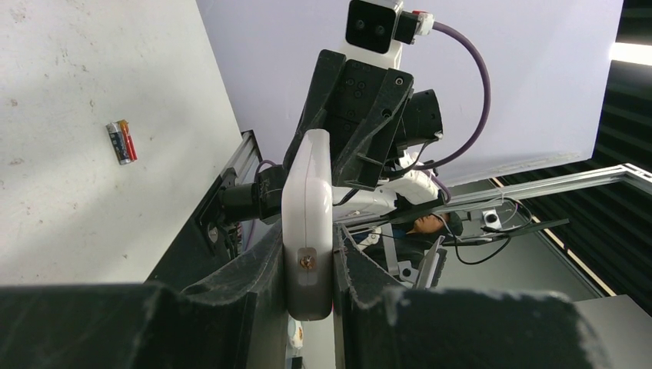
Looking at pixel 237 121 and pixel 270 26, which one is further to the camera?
pixel 237 121

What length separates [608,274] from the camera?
2.611m

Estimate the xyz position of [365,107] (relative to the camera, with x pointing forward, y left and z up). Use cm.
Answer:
(28.2, -3.5, 6.9)

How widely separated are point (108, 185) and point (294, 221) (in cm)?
29.2

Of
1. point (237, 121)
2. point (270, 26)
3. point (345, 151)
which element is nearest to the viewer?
point (345, 151)

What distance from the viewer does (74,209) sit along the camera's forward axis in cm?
27.6

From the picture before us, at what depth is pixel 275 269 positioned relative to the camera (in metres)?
0.088

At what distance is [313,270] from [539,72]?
903mm

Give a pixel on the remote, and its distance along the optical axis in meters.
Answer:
[306, 200], 0.106 meters

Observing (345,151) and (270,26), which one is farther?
(270,26)

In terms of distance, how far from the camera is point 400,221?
66.4 centimetres

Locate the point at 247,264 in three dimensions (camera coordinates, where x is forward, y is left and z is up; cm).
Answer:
(9.2, 2.1, -2.1)

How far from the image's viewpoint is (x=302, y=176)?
112 mm

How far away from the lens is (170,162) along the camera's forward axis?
43.7cm

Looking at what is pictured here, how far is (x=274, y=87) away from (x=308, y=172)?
0.704 metres

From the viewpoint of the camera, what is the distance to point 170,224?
0.410m

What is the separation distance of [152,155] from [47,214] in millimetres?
161

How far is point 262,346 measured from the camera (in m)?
0.065
